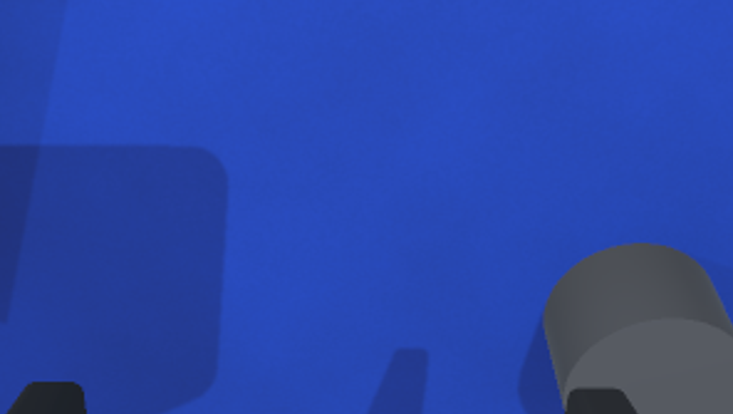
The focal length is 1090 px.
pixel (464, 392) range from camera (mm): 208
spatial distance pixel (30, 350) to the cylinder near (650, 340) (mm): 110
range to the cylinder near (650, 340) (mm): 175
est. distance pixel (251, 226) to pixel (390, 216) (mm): 24
